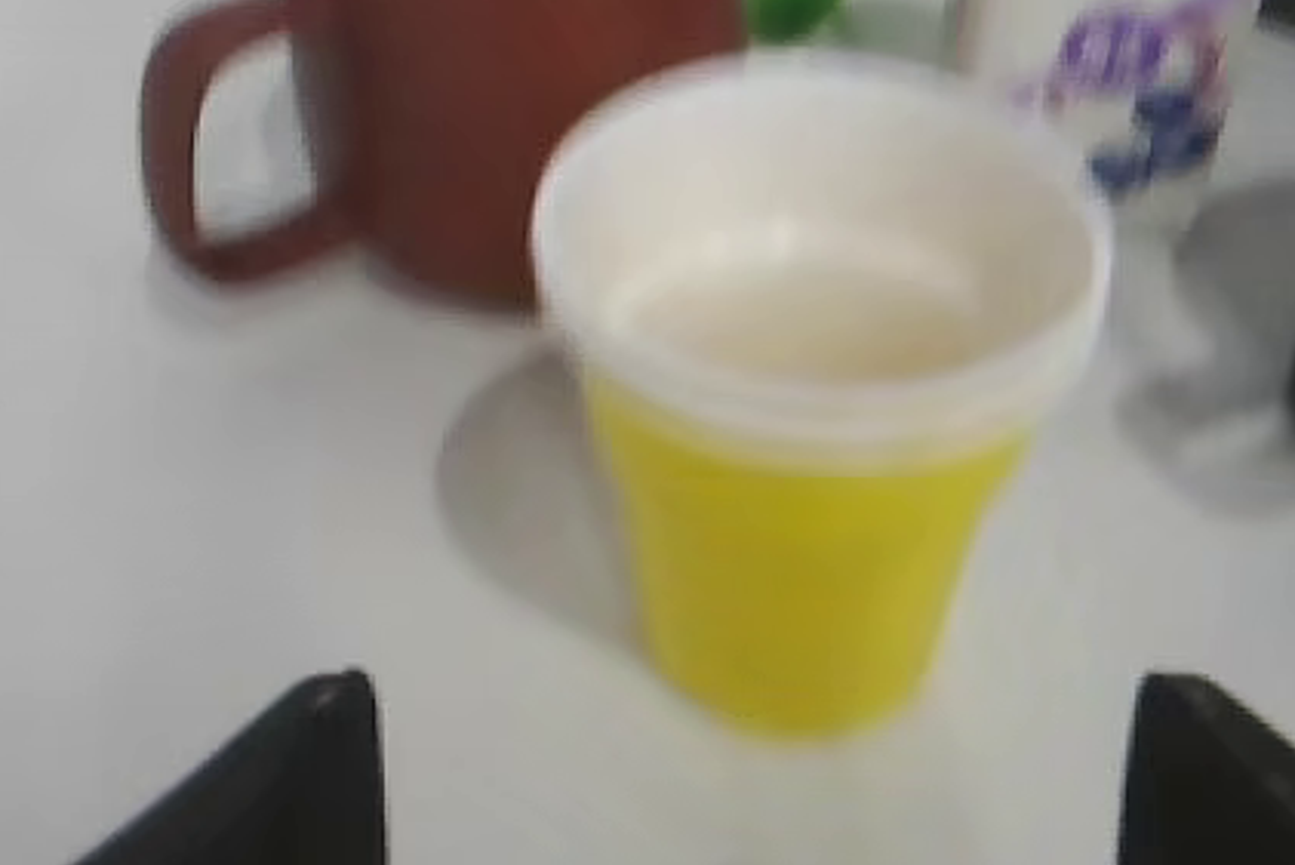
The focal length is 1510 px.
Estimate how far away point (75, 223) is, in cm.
31.8
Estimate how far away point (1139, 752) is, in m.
0.113
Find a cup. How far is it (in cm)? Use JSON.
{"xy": [822, 275], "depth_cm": 22.1}
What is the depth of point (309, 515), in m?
0.260
